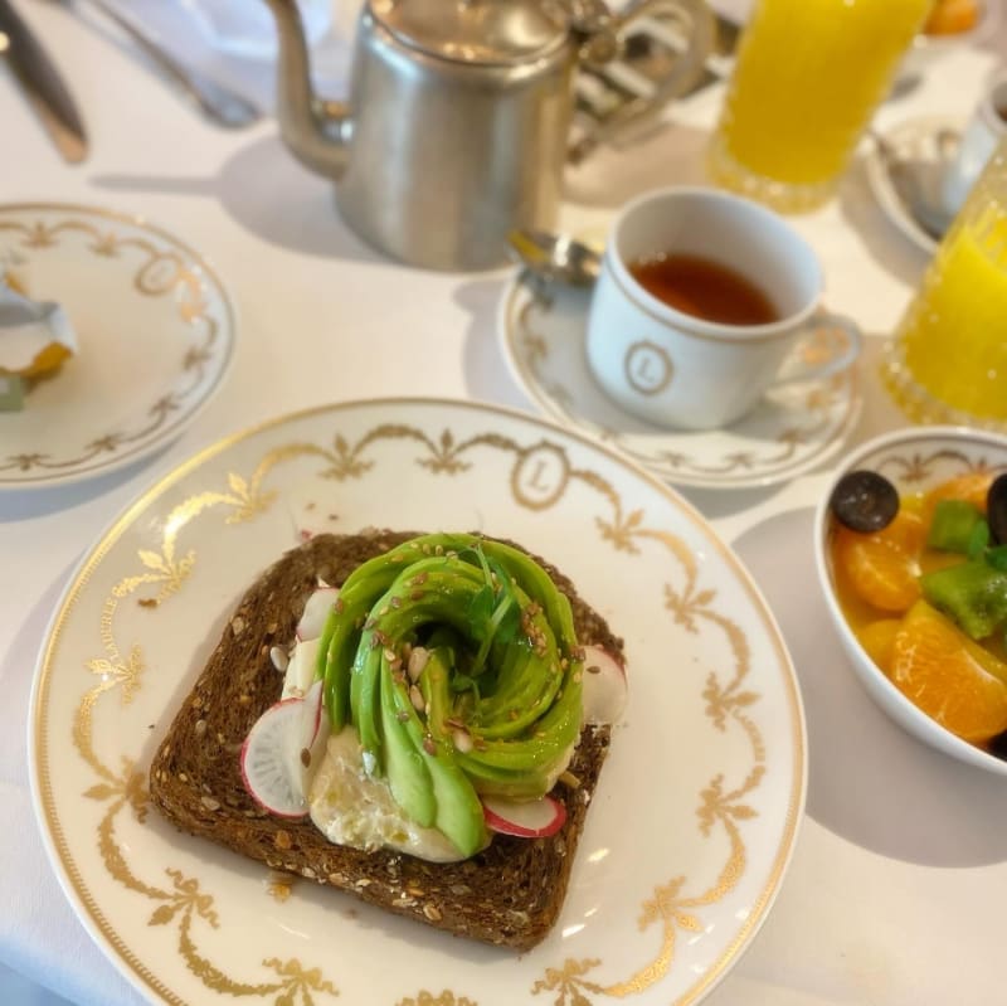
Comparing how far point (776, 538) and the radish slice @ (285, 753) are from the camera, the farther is point (776, 538).
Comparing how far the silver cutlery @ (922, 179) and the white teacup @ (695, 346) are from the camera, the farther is the silver cutlery.
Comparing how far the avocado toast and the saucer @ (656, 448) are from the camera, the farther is the saucer.
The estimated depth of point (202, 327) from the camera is 52.4 cm.
